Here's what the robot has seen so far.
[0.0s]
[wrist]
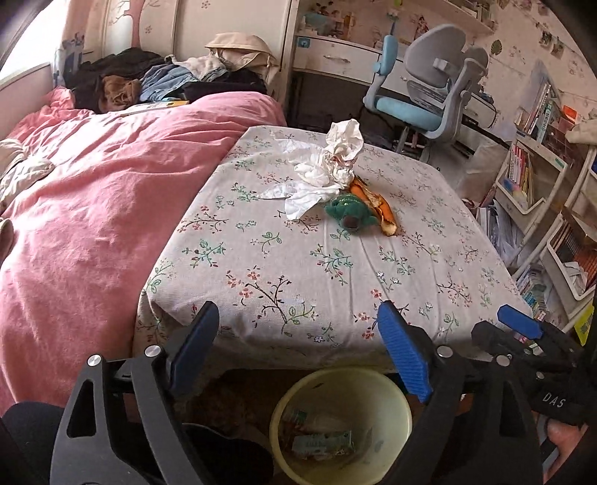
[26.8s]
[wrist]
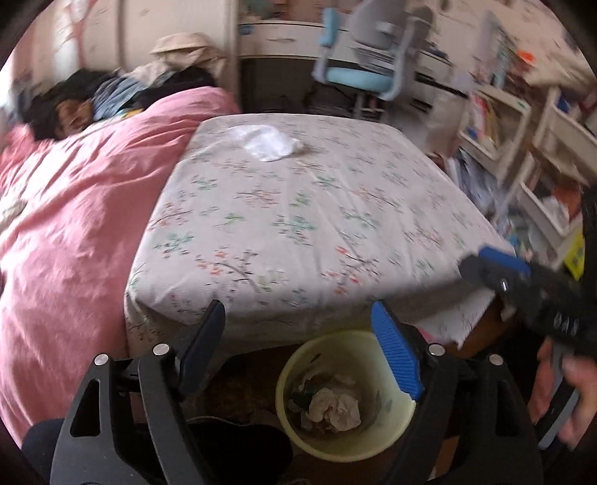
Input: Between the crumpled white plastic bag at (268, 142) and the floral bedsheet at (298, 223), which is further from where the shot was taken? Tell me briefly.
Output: Looks like the crumpled white plastic bag.
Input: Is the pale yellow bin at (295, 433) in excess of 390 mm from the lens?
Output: No
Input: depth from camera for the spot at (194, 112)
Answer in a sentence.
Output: It's about 469 mm away.
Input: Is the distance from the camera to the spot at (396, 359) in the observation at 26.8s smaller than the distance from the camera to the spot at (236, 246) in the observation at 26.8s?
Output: Yes
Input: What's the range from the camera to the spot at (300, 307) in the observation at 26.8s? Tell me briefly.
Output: About 203 mm.
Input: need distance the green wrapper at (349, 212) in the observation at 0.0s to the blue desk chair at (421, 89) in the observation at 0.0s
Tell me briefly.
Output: ~783 mm
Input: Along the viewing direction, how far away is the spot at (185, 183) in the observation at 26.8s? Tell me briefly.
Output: 296 mm or so.
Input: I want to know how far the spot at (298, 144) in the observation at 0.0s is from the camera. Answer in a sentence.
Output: That's 381 mm.
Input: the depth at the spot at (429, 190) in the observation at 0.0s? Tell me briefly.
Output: 420 mm.
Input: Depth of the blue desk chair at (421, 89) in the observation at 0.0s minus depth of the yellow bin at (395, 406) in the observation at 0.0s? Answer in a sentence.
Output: The blue desk chair at (421, 89) in the observation at 0.0s sits 357 mm further back.
